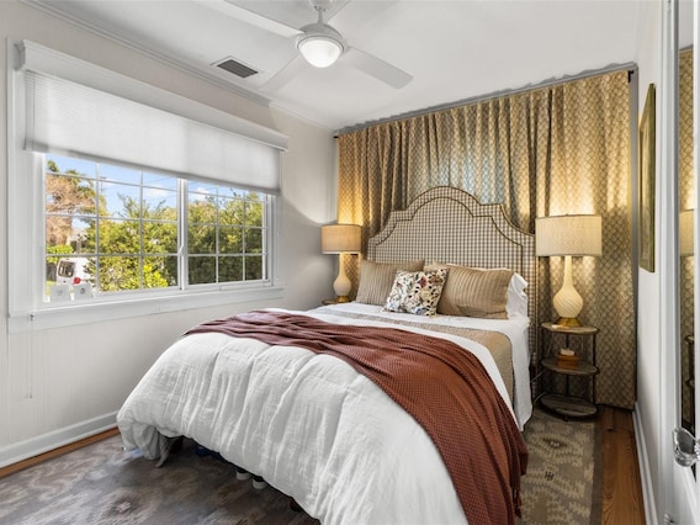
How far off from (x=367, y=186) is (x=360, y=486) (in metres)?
3.38

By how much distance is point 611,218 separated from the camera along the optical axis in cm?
300

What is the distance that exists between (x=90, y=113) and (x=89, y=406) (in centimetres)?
190

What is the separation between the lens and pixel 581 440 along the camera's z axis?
7.95 feet

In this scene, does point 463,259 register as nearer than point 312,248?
Yes

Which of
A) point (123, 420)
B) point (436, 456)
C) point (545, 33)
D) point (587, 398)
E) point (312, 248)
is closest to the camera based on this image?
point (436, 456)

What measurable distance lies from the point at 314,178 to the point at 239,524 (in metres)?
3.37

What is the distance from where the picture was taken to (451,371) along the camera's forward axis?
167 centimetres

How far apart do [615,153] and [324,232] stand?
2.61m

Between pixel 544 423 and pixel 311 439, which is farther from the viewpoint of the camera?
pixel 544 423

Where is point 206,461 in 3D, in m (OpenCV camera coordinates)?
(-0.81, 1.12, 2.18)

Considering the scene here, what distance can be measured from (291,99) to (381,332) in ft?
8.59

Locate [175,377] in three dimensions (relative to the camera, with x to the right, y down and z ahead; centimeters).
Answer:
(-90, 60, 201)

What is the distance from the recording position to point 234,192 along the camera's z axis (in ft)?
11.8

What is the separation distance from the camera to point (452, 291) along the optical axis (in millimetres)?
3007

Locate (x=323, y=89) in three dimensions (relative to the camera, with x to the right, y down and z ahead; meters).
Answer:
(-0.24, -1.54, 3.46)

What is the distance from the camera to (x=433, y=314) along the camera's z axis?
2965 mm

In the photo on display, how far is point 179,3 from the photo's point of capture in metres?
2.29

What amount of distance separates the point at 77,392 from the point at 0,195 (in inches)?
49.7

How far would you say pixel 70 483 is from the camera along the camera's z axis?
198 centimetres

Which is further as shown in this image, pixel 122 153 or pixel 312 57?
pixel 122 153

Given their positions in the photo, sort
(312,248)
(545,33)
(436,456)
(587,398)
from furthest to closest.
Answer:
(312,248) → (587,398) → (545,33) → (436,456)

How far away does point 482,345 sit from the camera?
2142 mm
